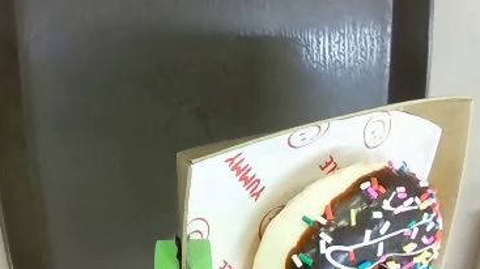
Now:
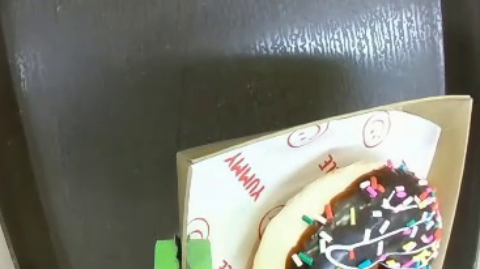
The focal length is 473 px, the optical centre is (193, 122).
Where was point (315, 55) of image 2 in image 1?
[280, 41]
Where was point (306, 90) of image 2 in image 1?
[267, 67]
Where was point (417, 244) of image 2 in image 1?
moved
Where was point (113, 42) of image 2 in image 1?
[108, 6]
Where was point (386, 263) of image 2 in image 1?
moved
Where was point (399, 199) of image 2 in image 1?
moved
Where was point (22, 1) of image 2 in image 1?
out of view
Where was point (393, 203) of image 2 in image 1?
moved
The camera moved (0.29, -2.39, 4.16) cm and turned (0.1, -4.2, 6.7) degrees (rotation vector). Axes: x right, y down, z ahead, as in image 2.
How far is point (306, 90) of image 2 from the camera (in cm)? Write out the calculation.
Match in image 1: (267, 67)
Lens distortion: small
Corrected for the turn = (267, 67) rotated by (-0.1, 4.2, -6.7) degrees = (296, 57)
Shift in y = 57 − 90 = -33 px
Pixels from centre = 57 − 122 = -65 px
Depth = (focal length × move down − pixels from centre × move ahead) / shift = (473 × (-2.39) − (-65) × 4.16) / (-33) = (-1130.47 − (-270.4)) / (-33) = -860.07 / (-33) = 26.1 cm
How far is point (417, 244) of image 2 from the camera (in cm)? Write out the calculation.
Match in image 1: it moved, so can't triangulate
Depth by eye ≈ 17.1 cm
